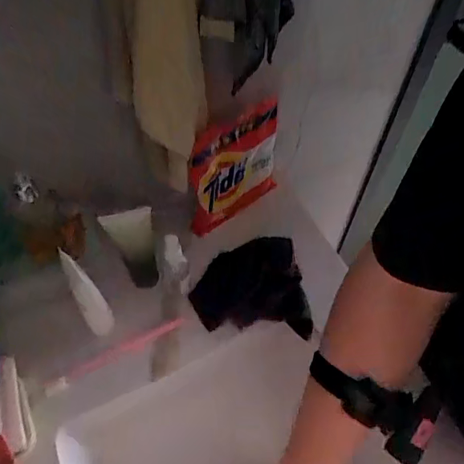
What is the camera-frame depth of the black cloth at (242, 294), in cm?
64.0
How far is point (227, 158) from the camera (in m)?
0.653
